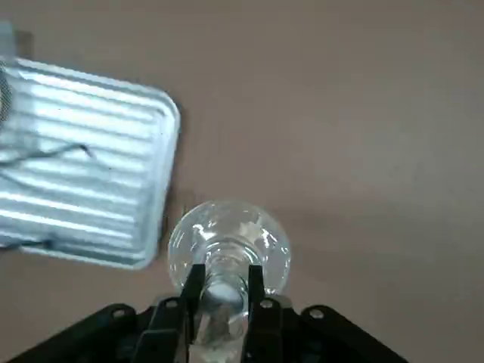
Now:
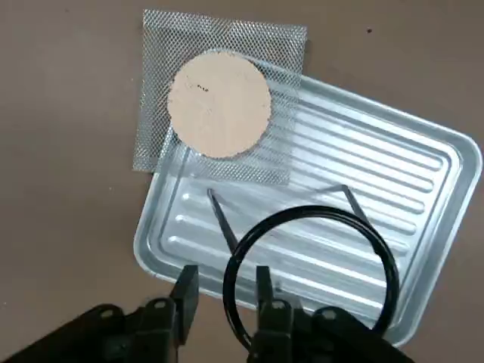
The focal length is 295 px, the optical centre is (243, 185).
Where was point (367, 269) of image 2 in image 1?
[113, 208]
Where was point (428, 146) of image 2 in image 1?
[141, 104]
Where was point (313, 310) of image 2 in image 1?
[76, 246]
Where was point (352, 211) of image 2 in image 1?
[92, 163]
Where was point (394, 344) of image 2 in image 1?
[141, 263]
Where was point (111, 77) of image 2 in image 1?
out of view
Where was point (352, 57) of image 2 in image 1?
[68, 41]
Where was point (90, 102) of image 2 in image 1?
out of view
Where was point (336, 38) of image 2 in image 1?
[51, 27]
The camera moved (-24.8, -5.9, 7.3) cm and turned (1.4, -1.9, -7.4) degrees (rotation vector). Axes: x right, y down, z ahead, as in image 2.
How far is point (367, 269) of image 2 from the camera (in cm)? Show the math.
Match in image 1: (113, 208)
Lens distortion: small
With the camera's turn undone = (113, 208) rotated by (-1.4, 1.9, 7.4) degrees = (122, 199)
Shift in x = 122 - 367 = -245 px
Pixels from centre = 122 - 243 = -121 px
Depth = (focal length * move right - pixels from centre * move ahead) / shift = (295 * (-24.8) - (-121) * 7.3) / (-245) = (-7316 - (-883.3)) / (-245) = -6432.7 / (-245) = 26.3 cm
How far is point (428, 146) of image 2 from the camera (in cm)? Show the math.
Match in image 1: (141, 104)
Lens distortion: small
With the camera's turn undone = (141, 104) rotated by (-1.4, 1.9, 7.4) degrees = (163, 101)
Shift in x = 163 - 428 = -265 px
Pixels from centre = 163 - 243 = -80 px
Depth = (focal length * move right - pixels from centre * move ahead) / shift = (295 * (-24.8) - (-80) * 7.3) / (-265) = (-7316 - (-584)) / (-265) = -6732 / (-265) = 25.4 cm
